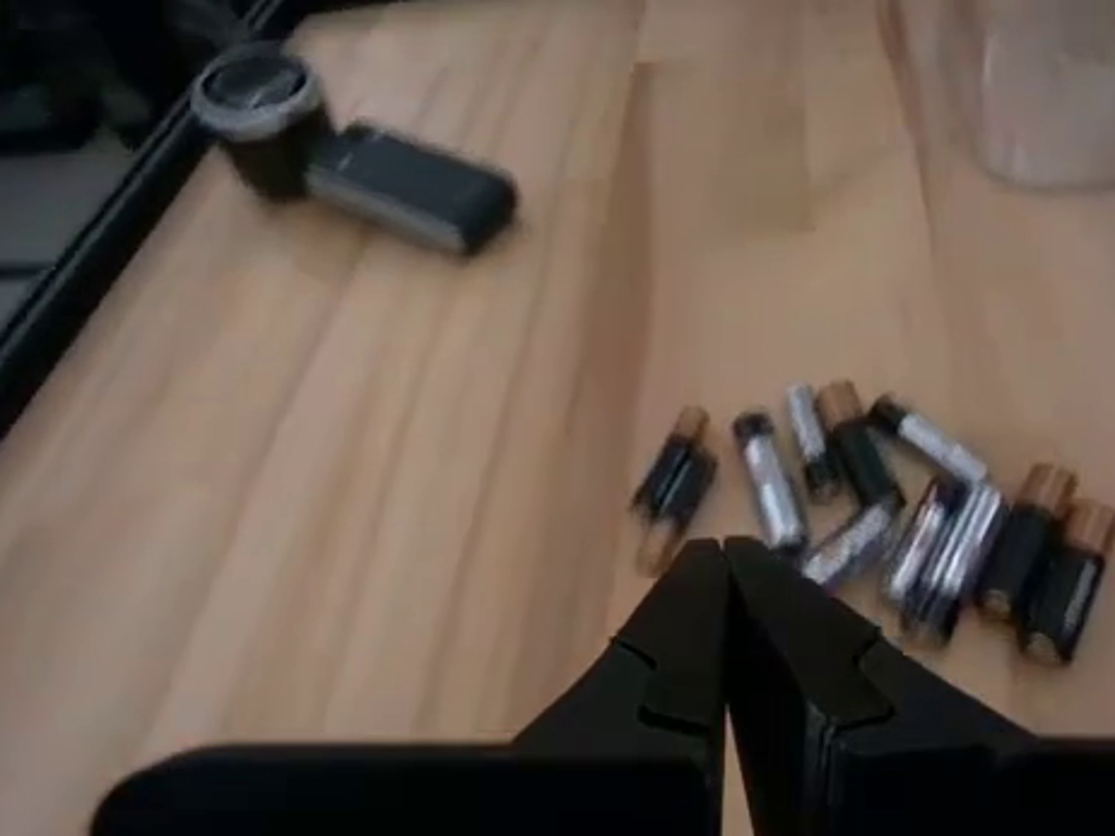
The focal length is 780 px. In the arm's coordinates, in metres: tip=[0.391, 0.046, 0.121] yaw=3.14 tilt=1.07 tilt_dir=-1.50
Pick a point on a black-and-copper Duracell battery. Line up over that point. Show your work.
Black-and-copper Duracell battery: pixel (1063, 598)
Where the gripper would land: (745, 817)
Offset right in the picture ≈ 0.090 m
Offset up in the picture ≈ 0.046 m
Picture right, in the arm's axes = (cos(yaw), sin(yaw)) = (cos(3.14), sin(3.14)) = (-1.000, 0.002)
Picture up, in the arm's axes = (-sin(yaw), cos(yaw)) = (-0.002, -1.000)
Move = offset right × picture right + offset up × picture up = 0.090 × (-1.000, 0.002) + 0.046 × (-0.002, -1.000) = (-0.090, -0.046) m
Target = tip + move = (0.391, 0.046) + (-0.090, -0.046) = (0.301, 0.000) m
Length of the move = √((-0.090)² + (-0.046)²) = 0.101 m
Lined up before moving (within 0.02 m)? 0.101 ≥ 0.02, so no
